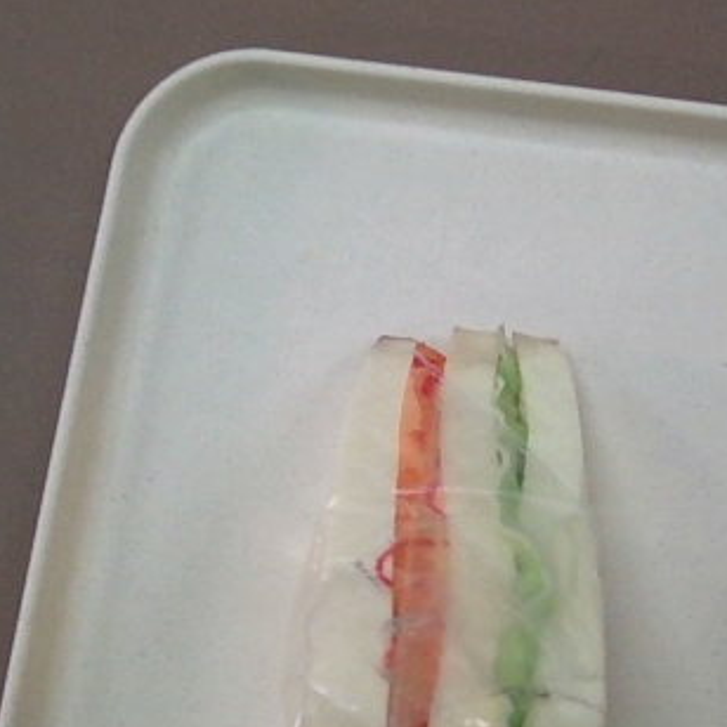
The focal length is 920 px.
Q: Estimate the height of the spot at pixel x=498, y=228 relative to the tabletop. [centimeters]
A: 0.0
